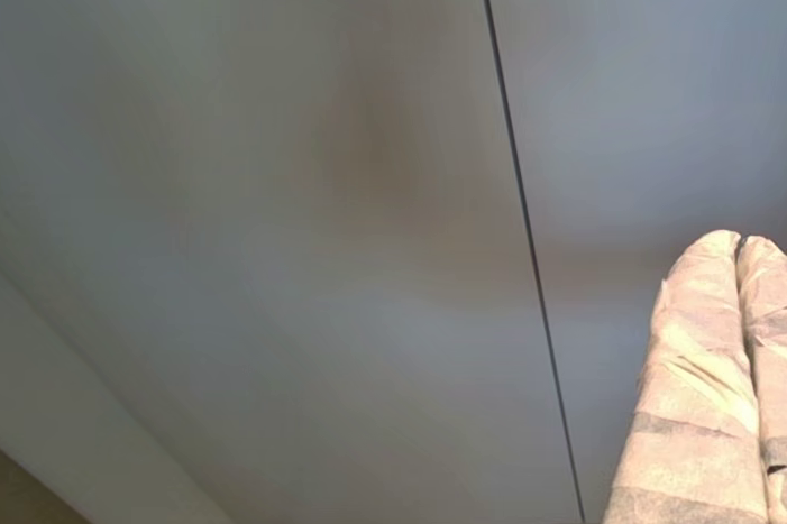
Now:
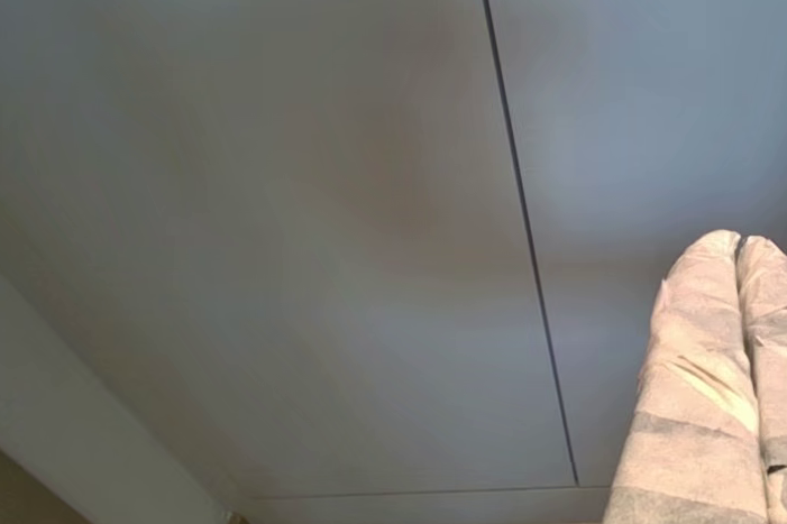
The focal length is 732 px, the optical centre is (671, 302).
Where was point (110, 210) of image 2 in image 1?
[171, 297]
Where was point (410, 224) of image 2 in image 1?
[436, 306]
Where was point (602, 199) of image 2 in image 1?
[608, 284]
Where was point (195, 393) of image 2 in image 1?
[236, 446]
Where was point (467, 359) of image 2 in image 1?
[484, 416]
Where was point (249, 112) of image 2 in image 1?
[298, 219]
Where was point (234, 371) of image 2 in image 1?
[271, 428]
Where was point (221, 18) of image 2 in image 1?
[278, 146]
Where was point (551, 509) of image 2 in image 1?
out of view
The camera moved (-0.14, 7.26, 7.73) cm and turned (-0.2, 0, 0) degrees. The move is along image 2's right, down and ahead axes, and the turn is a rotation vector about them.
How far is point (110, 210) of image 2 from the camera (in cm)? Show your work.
In image 1: (171, 297)
Lens distortion: too large to triangulate
Depth ≈ 62.3 cm
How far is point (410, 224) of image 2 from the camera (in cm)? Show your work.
In image 1: (436, 306)
Lens distortion: small
Without the rotation = (436, 306) rotated by (0.2, 0, 0) degrees = (436, 303)
Parallax in y = 303 - 224 = 79 px
Pixels from centre = 303 - 302 = 1 px
Depth = (focal length × move down - pixels from centre × move ahead) / parallax = (732 × 7.26 - 1 × 7.73) / 79 = (5314.32 - 7.73) / 79 = 5306.59 / 79 = 67.2 cm
